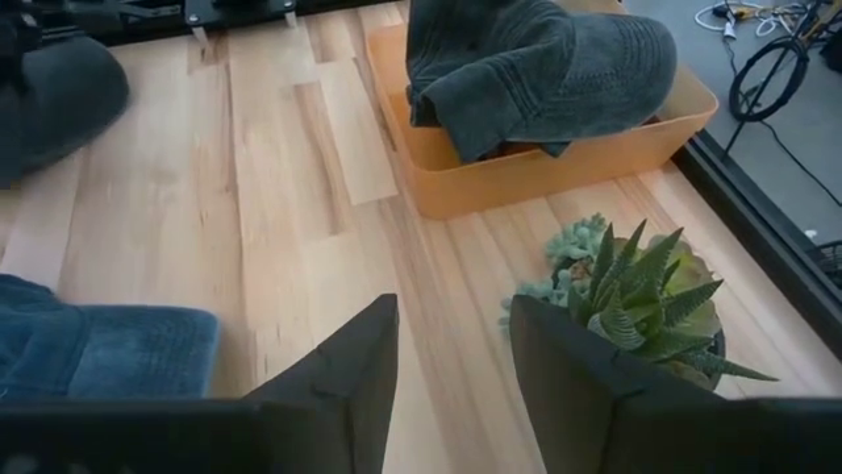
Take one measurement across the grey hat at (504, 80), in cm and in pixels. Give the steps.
Physical size ≈ 18.4 cm
Opposite edges: (411, 80), (672, 80)
Size in the image = 672 - 411 = 261 px
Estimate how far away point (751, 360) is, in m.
0.285
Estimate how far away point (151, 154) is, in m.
0.398
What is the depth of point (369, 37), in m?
0.451
